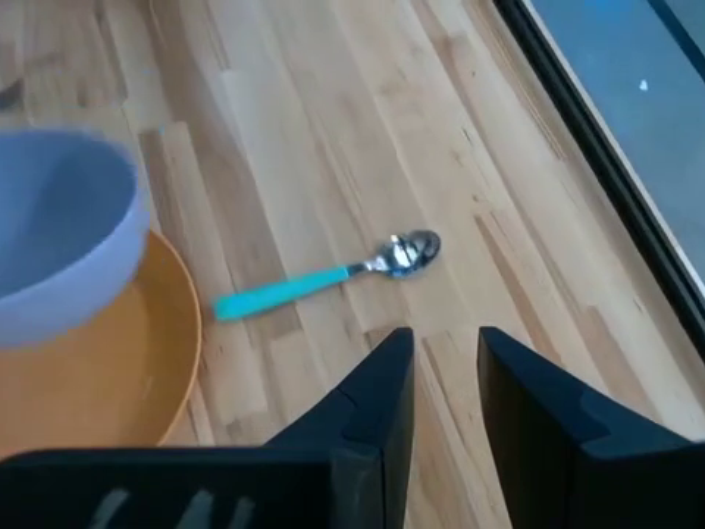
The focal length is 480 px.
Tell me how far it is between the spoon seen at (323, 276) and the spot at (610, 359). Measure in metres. 0.260
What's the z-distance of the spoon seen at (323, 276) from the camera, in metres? 0.410
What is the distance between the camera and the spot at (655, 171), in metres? 1.619
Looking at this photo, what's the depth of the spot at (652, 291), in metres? 0.416
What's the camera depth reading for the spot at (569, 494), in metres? 0.058
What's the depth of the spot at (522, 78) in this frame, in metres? 0.504
